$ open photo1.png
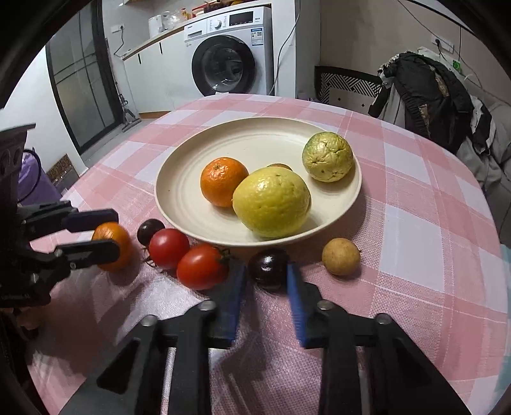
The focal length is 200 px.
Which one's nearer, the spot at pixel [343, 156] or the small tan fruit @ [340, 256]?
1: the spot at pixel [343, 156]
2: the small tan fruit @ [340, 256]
2

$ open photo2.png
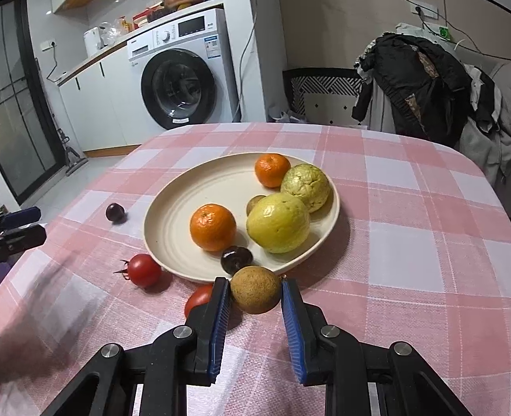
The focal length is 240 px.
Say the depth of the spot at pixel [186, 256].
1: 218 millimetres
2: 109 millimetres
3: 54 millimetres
1

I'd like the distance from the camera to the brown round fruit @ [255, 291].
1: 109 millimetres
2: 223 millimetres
1

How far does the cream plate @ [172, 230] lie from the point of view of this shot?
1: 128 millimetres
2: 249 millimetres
2

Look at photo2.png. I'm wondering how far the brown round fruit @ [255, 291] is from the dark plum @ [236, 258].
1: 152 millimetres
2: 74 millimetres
2

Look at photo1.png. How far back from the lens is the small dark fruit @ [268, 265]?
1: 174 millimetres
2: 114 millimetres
2

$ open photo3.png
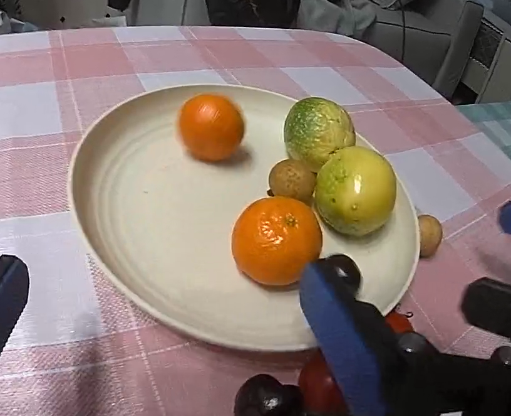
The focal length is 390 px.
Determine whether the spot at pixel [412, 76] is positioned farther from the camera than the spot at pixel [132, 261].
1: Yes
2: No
1

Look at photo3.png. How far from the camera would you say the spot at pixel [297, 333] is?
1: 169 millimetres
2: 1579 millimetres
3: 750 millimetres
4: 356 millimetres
1

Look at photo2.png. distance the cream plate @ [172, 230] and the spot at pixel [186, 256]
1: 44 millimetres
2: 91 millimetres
1

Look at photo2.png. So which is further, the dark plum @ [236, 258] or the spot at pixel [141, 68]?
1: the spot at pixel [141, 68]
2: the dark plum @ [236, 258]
1

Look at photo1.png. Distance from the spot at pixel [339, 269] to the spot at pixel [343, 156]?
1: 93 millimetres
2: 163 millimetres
1

